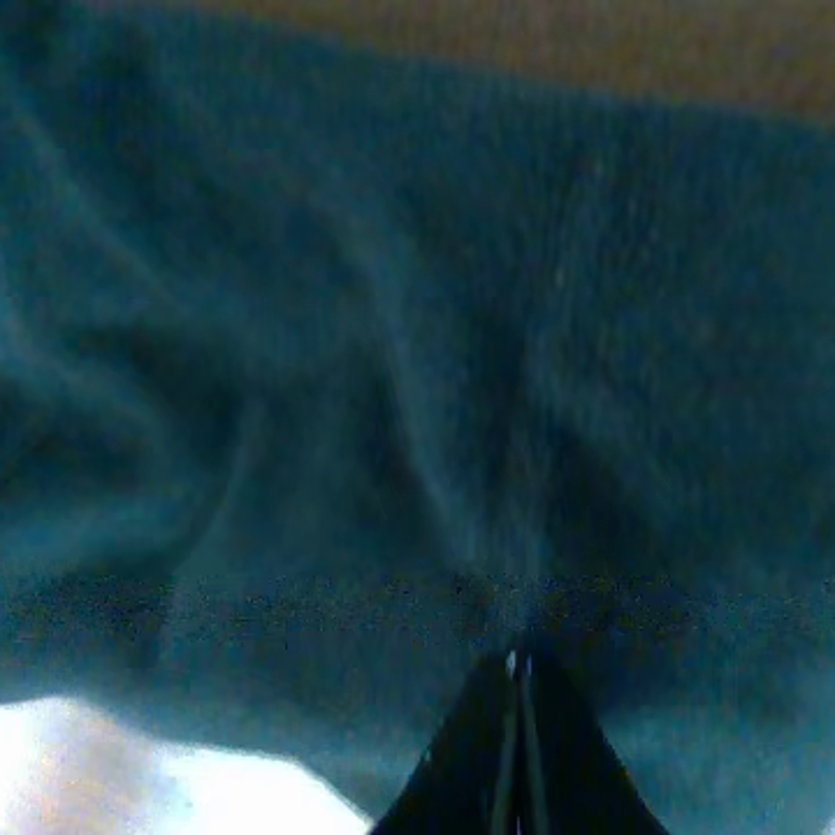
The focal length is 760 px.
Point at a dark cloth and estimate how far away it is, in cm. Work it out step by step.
Pixel: (346, 367)
Endpoints: (341, 791), (459, 72)
Span in the image = √((459 − 341)² + (791 − 72)²) = 729 px
True span ≈ 14.1 cm
Depth = focal length × true span ÷ span in the image = 760 × 14.1 ÷ 729 = 14.7 cm
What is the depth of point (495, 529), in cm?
13.2
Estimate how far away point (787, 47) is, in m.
0.11
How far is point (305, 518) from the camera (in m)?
0.15
